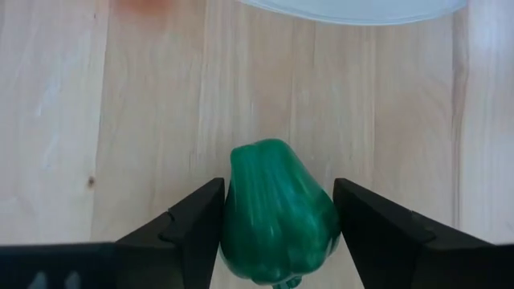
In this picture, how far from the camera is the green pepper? About 8.6 cm.
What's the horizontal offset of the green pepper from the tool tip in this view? Left by 0.3 cm.
